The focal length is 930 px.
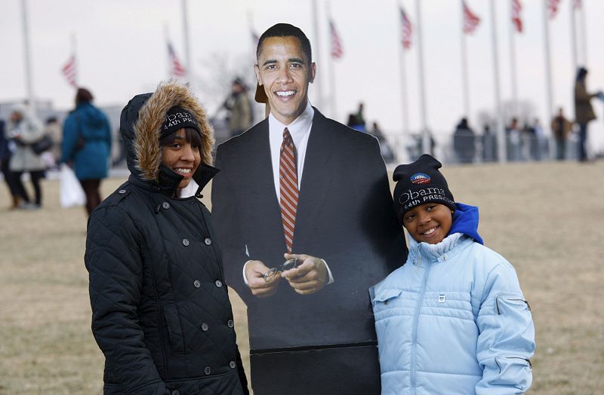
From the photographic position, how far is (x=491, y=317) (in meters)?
3.57

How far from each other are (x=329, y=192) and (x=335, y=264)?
319 mm

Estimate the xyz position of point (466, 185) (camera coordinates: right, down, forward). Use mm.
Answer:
(3464, -247, 19672)

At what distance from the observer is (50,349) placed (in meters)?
7.18

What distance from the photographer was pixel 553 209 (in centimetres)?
1521

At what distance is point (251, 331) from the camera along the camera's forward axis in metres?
4.07

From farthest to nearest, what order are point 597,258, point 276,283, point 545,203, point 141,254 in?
point 545,203
point 597,258
point 276,283
point 141,254

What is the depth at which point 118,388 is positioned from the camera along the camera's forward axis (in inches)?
126

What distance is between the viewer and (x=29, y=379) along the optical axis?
20.8 feet

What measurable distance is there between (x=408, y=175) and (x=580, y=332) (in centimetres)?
400

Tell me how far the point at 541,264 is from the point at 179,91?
7.55 metres

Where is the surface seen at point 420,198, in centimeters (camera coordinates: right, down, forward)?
(48, 0, 380)

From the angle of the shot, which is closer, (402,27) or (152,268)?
(152,268)

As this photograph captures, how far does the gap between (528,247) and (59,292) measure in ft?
18.5

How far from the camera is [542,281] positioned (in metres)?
9.33

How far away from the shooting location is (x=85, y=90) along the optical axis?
1102 centimetres

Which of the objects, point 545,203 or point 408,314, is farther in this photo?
point 545,203

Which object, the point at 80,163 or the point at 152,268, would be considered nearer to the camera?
the point at 152,268

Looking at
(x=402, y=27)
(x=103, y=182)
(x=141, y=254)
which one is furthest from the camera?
(x=402, y=27)

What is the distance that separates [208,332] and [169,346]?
153mm

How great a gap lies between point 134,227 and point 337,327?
3.90 ft

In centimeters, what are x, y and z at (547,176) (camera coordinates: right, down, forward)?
(556, -47, 2111)

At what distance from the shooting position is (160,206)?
340 centimetres
